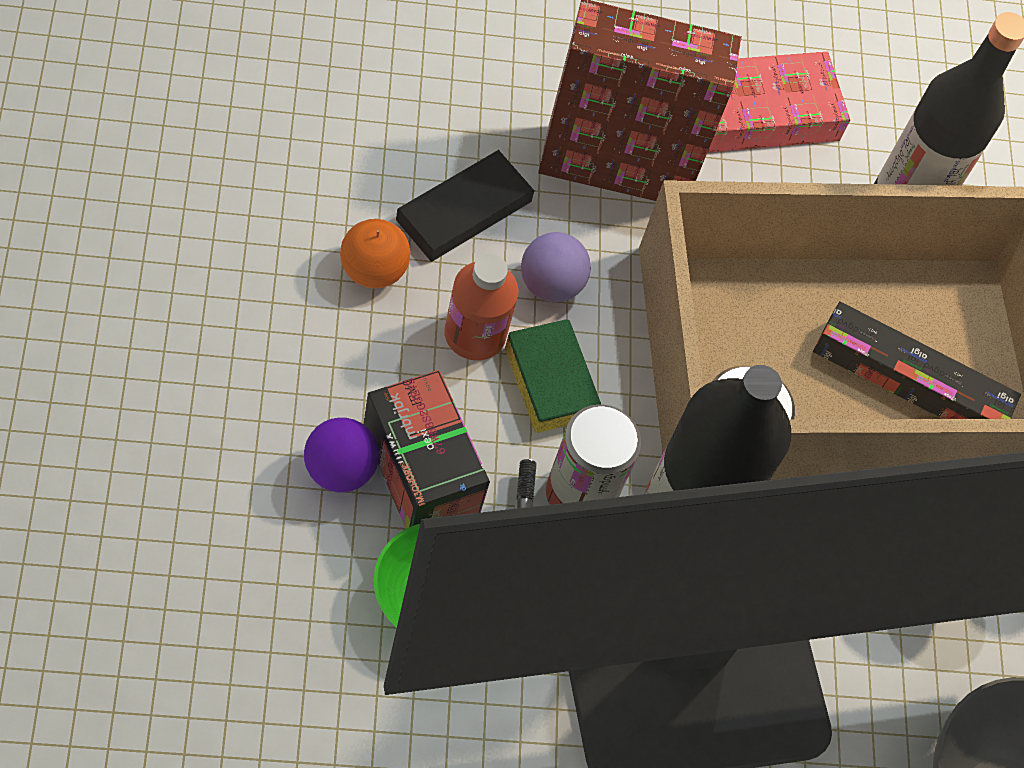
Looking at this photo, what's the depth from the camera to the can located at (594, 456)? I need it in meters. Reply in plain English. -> The distance from the camera to the can located at (594, 456) comes out to 1.55 metres.
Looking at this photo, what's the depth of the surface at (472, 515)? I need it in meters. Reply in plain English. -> The distance from the camera to the surface at (472, 515) comes out to 1.17 metres.
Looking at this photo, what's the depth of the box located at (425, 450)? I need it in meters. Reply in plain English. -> The distance from the camera to the box located at (425, 450) comes out to 1.58 metres.
